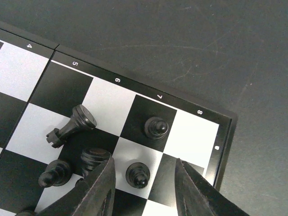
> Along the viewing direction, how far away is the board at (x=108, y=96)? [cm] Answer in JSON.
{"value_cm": 12.2}
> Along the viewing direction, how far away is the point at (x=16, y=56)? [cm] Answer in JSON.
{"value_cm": 11.8}
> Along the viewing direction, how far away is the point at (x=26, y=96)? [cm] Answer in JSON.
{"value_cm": 11.5}
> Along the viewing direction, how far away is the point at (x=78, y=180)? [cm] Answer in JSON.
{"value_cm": 10.7}
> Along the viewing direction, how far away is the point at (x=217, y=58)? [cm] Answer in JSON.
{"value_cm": 15.5}
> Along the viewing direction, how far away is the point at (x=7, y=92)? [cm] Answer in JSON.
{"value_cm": 11.4}
